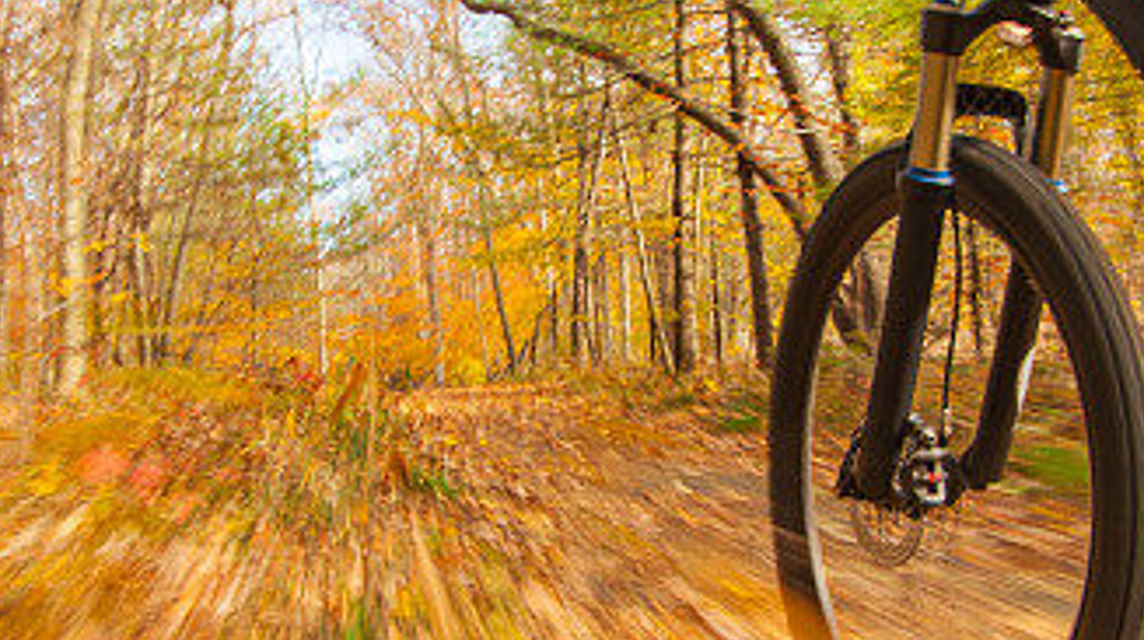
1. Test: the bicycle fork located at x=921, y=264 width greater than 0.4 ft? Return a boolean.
true
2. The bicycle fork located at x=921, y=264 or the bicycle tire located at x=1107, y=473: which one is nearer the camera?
the bicycle tire
